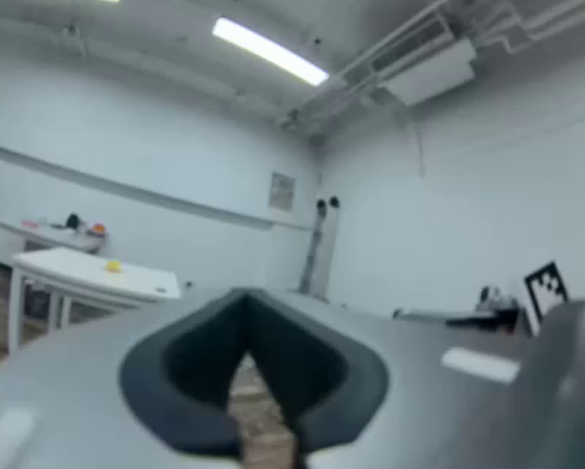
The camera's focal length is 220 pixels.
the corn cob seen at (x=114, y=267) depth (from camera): 3.4 ft
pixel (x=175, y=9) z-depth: 4.5 ft
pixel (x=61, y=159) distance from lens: 5.4 ft
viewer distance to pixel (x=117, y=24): 4.4 ft
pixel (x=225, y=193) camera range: 9.5 ft
